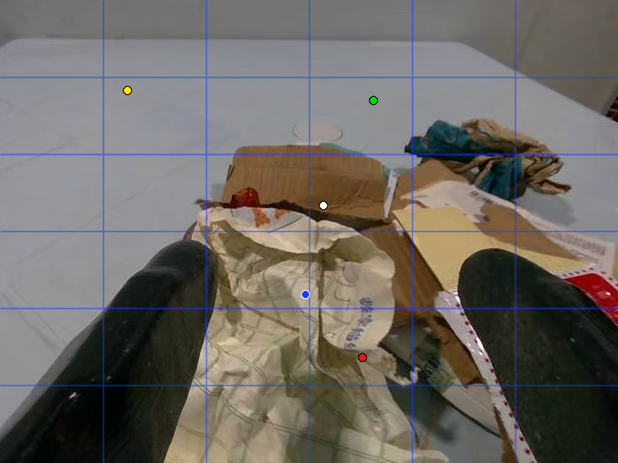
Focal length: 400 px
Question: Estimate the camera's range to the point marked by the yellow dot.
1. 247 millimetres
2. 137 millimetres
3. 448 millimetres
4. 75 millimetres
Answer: 3

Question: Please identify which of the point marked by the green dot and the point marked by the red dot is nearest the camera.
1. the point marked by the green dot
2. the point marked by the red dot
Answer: 2

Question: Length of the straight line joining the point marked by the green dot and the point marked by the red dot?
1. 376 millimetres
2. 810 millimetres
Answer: 1

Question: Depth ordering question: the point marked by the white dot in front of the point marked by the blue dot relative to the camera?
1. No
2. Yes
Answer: 1

